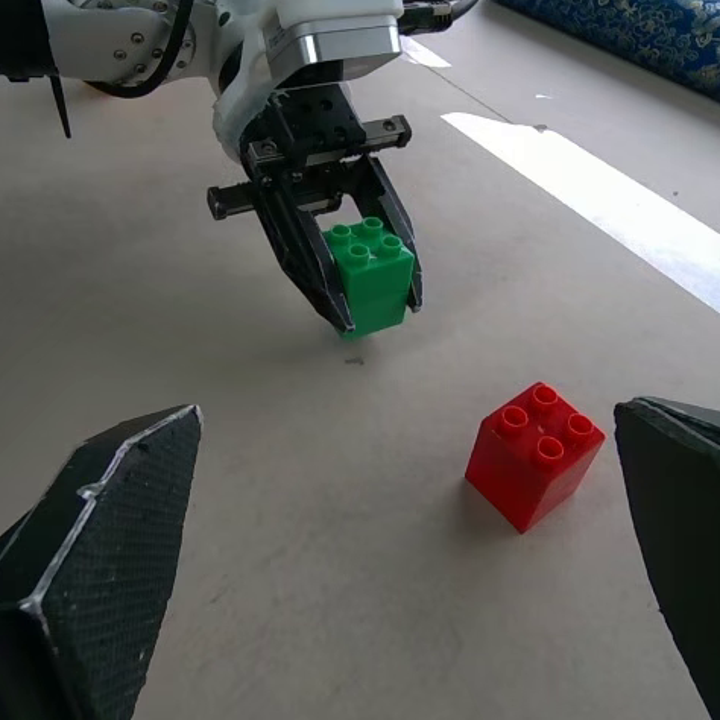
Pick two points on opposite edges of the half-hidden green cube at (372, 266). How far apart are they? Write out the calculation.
Actual span: about 4.5 cm
Edge pixels: (365, 220), (383, 329)
Span in pixels = sqrt((383 - 365)^2 + (329 - 220)^2) = 110 px
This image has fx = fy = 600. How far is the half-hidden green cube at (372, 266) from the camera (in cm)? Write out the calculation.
Depth = focal length * actual span / span in pixels = 600 * 4.5 / 110 = 24.5 cm
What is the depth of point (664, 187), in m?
0.359
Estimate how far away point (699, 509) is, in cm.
7.4
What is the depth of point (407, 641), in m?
0.183
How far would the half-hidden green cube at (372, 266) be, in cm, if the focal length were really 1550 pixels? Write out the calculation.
Depth = focal length * actual span / span in pixels = 1550 * 4.5 / 110 = 63.4 cm
